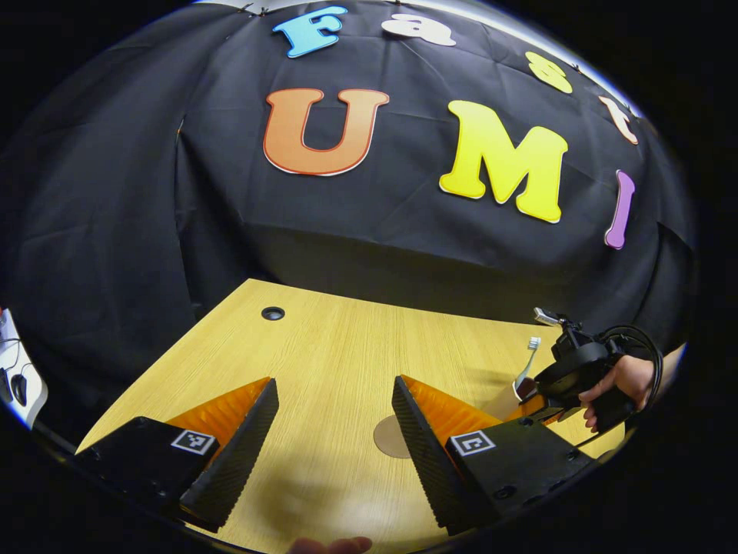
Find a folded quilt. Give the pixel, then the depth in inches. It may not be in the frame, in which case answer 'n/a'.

n/a

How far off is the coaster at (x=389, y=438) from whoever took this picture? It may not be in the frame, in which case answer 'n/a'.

10 inches.

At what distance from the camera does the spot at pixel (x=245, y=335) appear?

16 inches.

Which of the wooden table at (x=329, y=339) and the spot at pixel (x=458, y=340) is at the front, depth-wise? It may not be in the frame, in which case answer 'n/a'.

The wooden table at (x=329, y=339).

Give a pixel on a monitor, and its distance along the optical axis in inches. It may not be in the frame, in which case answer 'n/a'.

n/a

